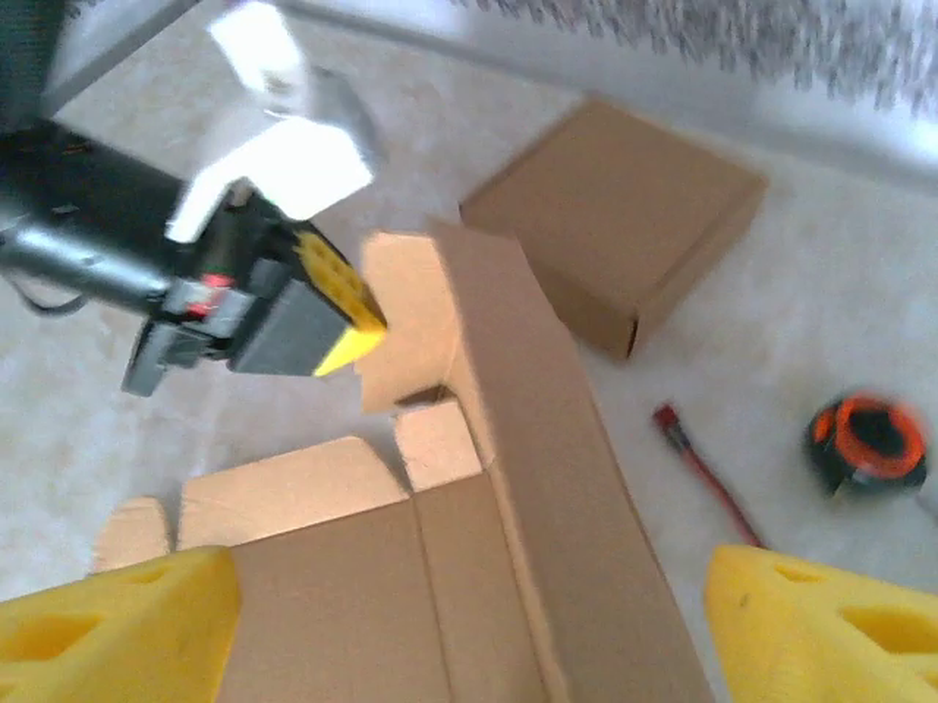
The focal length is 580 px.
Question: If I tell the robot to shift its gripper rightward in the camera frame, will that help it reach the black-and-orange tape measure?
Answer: Yes.

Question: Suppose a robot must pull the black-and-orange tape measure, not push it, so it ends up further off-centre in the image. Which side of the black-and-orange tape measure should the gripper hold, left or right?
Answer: Right.

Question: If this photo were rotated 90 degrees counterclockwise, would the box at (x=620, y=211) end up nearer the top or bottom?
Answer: Top.

